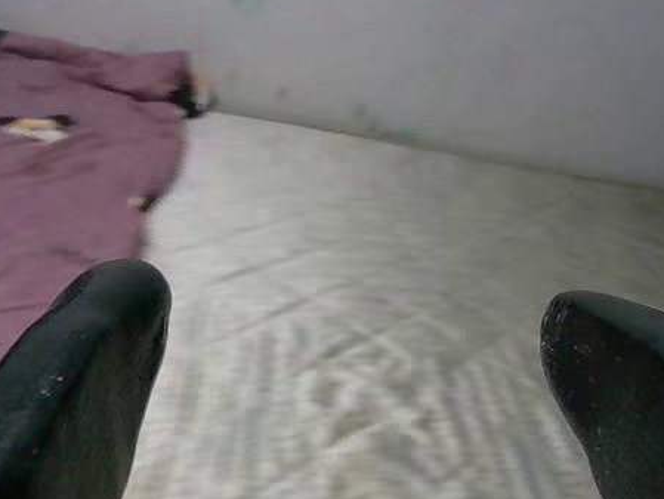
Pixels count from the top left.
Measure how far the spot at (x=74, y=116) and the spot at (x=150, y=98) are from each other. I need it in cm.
17.1 centimeters
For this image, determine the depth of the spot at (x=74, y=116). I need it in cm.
106.3 centimeters
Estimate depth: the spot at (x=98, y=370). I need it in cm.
7.0 centimeters
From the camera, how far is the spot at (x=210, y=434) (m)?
0.545 meters
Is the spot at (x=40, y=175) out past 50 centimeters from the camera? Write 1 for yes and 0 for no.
1
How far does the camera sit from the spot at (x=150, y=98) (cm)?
119.0 centimeters
